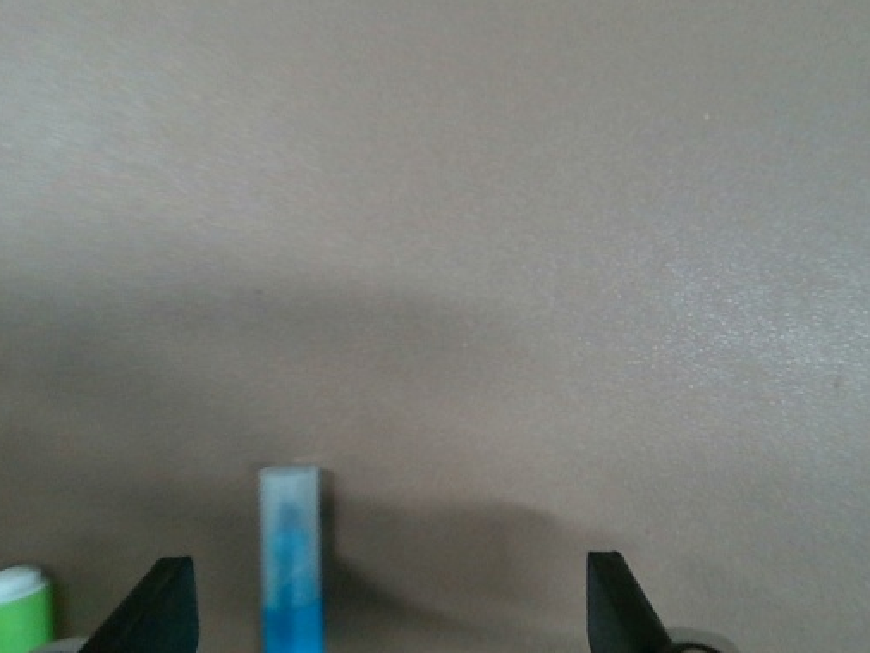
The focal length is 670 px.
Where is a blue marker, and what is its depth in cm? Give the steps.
Pixel: (287, 487)
Edges: (264, 601), (320, 600)
Apparent size = √((320 − 264)² + (601 − 600)²) = 56 px
Real size ≈ 1.5 cm
Distance = focal length × real size / apparent size = 670 × 1.5 / 56 = 17.9 cm
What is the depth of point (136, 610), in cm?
12.3
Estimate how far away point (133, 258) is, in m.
0.18
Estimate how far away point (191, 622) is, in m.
0.15
